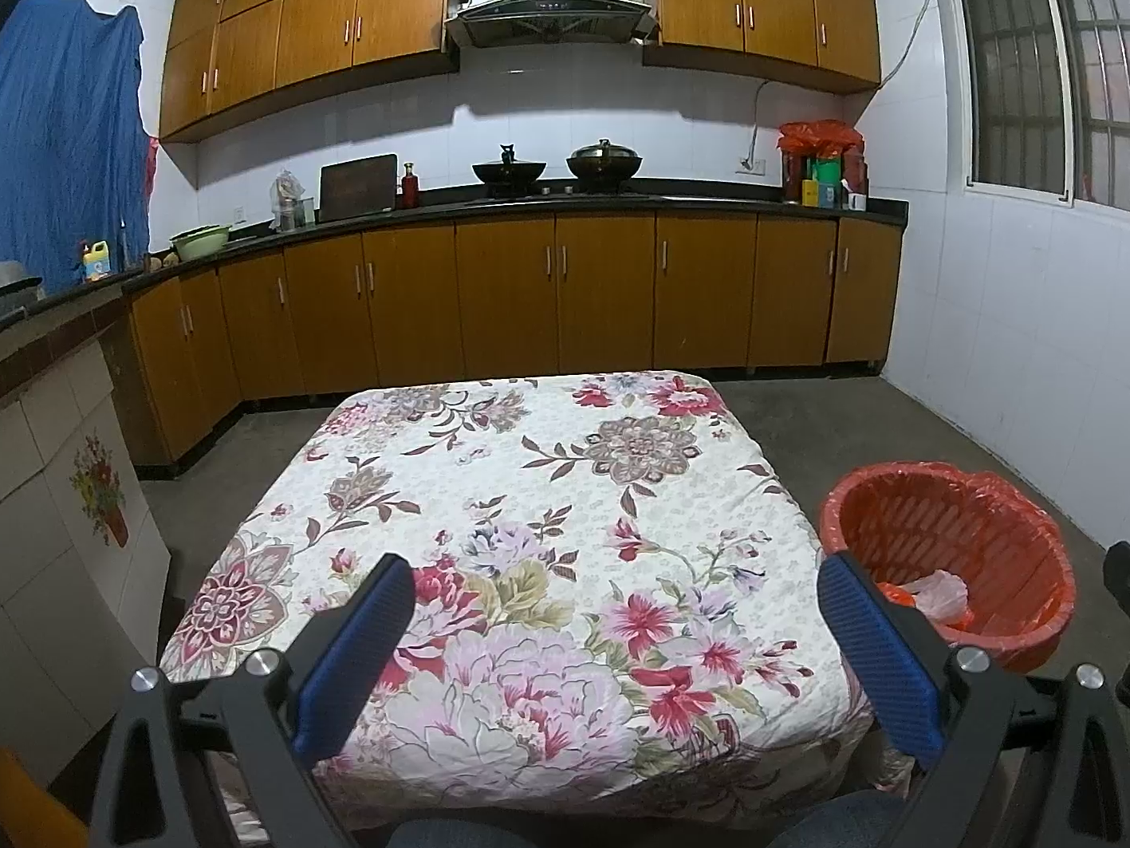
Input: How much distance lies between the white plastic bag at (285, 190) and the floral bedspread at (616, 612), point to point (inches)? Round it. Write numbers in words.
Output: Ninety-five inches
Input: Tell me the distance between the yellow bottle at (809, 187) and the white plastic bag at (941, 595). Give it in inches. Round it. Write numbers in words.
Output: Eighty-six inches
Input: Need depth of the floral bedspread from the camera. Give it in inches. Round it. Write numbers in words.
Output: Thirteen inches
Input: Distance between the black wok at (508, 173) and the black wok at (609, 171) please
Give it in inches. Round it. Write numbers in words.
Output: Sixteen inches
